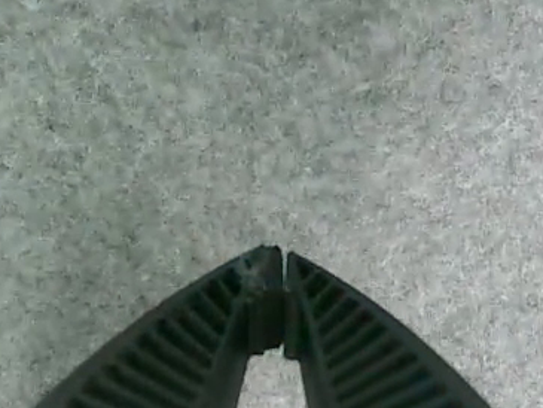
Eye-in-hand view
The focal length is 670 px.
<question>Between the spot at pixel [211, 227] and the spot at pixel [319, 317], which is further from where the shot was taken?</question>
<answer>spot at pixel [211, 227]</answer>
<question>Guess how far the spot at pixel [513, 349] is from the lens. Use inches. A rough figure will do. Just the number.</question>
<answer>10</answer>
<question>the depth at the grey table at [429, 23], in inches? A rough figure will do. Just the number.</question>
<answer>9</answer>
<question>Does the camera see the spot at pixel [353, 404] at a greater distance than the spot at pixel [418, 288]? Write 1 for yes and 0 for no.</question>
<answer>0</answer>
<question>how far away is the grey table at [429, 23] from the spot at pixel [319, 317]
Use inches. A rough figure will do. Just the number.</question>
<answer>5</answer>
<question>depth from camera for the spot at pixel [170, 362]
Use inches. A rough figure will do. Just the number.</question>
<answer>4</answer>
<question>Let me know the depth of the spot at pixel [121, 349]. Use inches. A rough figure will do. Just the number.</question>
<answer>4</answer>
